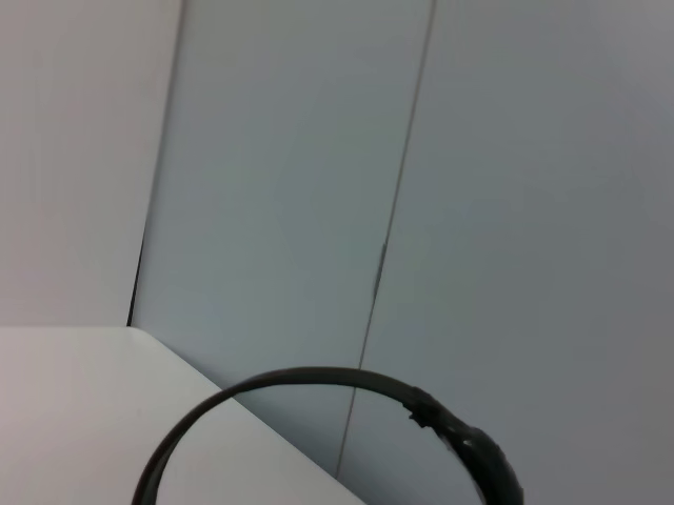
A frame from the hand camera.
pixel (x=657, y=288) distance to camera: 14.8 inches
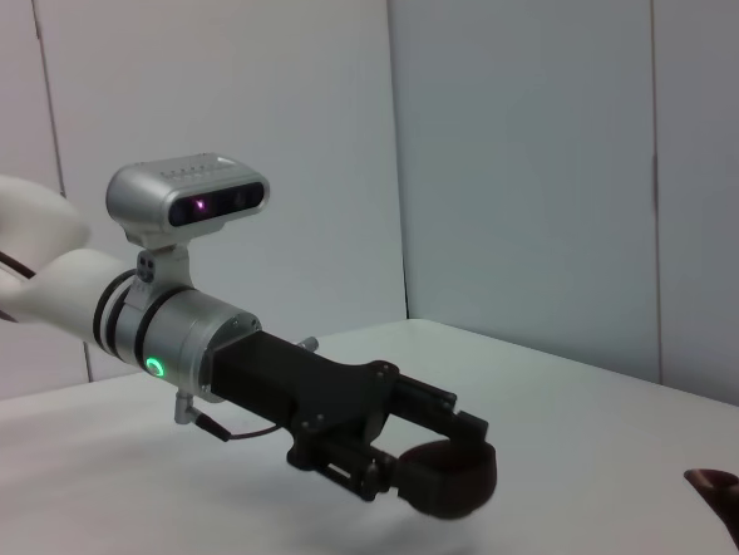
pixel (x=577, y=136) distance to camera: 29.1 inches
